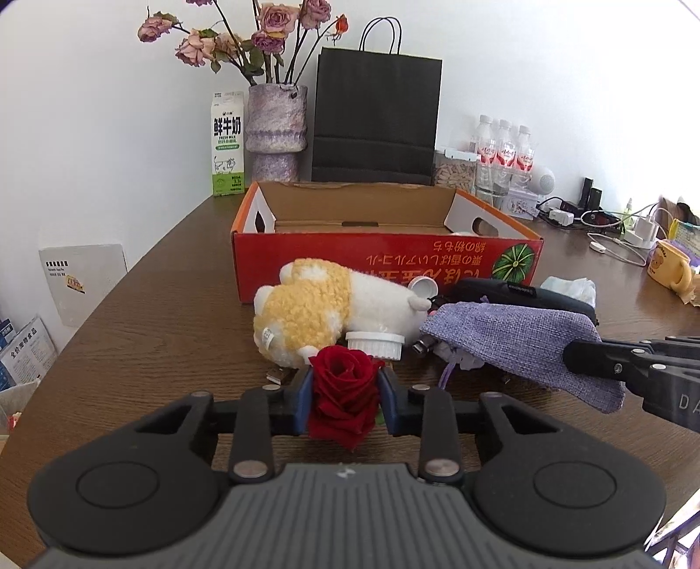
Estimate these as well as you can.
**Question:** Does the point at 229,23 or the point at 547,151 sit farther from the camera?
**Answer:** point at 547,151

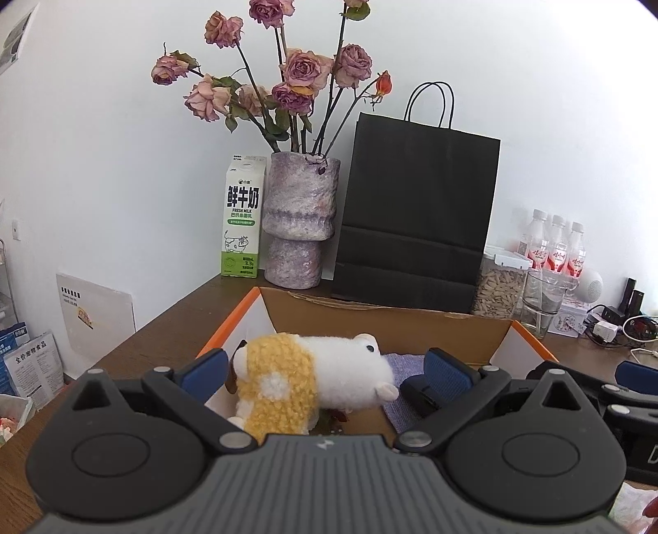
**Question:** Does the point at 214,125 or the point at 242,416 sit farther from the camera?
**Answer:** point at 214,125

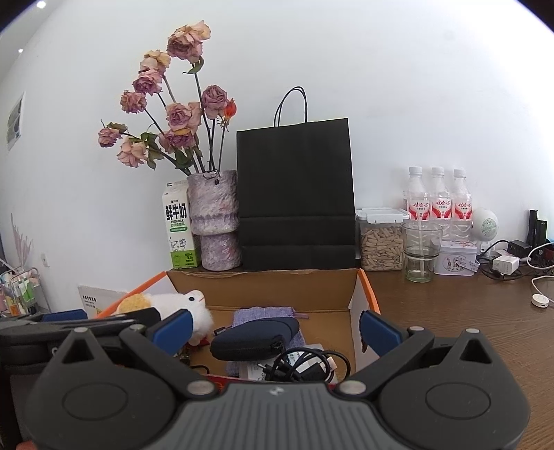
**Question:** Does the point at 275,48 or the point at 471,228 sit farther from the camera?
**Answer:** point at 275,48

